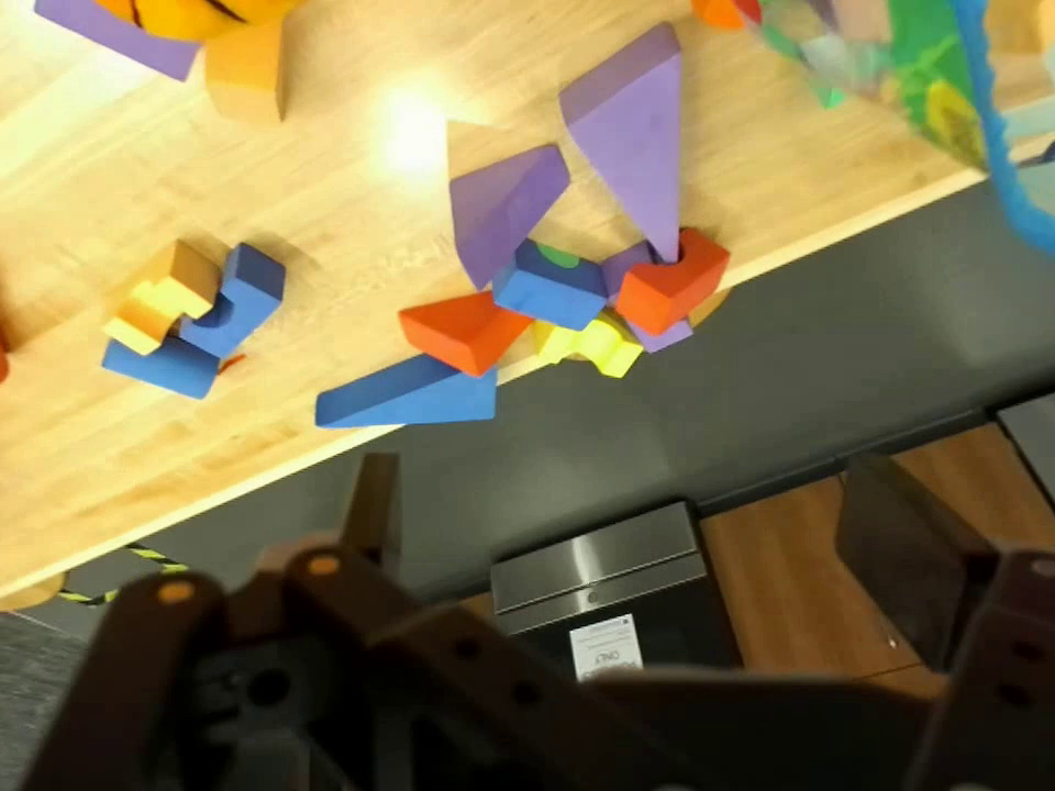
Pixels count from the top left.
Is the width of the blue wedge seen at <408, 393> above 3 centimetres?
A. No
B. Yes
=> B
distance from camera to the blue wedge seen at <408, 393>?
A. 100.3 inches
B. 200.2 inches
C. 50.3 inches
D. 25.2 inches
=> D
